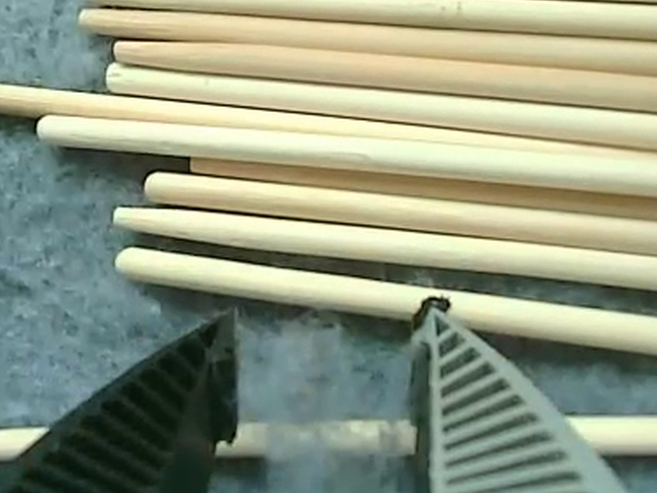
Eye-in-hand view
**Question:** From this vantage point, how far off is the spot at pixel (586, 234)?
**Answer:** 13.0 cm

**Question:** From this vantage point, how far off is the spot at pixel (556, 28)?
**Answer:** 13.0 cm

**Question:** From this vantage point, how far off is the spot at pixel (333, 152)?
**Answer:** 13.2 cm

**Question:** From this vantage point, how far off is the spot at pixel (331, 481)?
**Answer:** 13.6 cm

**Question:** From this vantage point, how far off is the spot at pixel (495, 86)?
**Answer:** 13.1 cm

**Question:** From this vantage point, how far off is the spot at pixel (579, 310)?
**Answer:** 13.0 cm

